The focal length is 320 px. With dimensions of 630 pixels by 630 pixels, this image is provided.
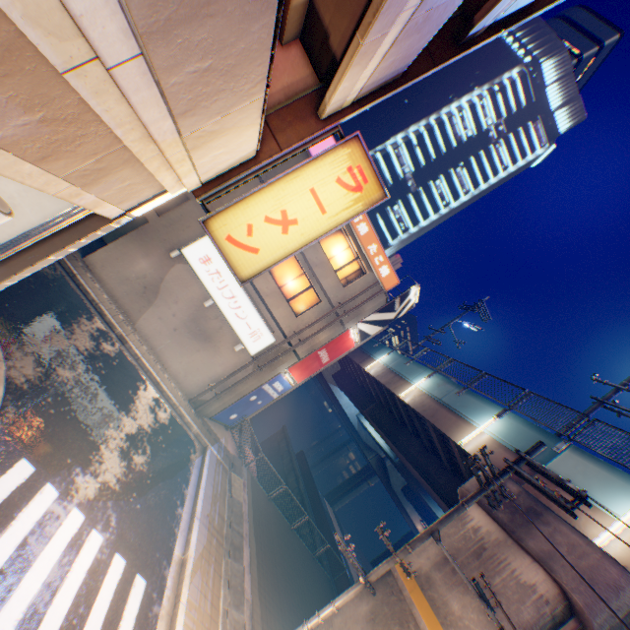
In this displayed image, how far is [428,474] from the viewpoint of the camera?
54.2 feet

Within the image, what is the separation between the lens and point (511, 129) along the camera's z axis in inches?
1929

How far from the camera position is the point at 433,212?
157 ft

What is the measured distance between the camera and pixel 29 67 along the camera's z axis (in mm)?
2012

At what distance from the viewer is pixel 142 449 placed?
10305mm

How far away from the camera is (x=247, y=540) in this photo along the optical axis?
12.3 m

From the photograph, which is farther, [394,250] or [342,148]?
[394,250]

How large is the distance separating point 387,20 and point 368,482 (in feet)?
198

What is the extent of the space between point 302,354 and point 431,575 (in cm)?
1064

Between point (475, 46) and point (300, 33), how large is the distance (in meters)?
3.59

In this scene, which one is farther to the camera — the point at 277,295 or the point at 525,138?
the point at 525,138

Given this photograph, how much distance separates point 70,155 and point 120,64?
57.4 inches

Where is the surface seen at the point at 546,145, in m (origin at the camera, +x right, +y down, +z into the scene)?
(37.42, -27.41, 50.84)

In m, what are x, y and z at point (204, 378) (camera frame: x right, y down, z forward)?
(-5.62, 3.22, 15.98)

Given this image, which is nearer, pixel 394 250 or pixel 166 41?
pixel 166 41

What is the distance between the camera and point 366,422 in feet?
105

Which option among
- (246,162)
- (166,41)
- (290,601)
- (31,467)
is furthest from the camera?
(290,601)

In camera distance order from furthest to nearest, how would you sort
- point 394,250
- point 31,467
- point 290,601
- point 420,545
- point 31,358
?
point 394,250, point 290,601, point 420,545, point 31,358, point 31,467

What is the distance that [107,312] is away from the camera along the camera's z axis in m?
13.2

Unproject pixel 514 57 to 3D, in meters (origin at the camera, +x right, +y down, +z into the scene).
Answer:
(30.00, -38.74, 47.41)

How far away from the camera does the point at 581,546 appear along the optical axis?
7.59 meters

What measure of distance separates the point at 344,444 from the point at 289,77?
77.8m

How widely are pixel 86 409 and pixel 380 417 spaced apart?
18280 mm
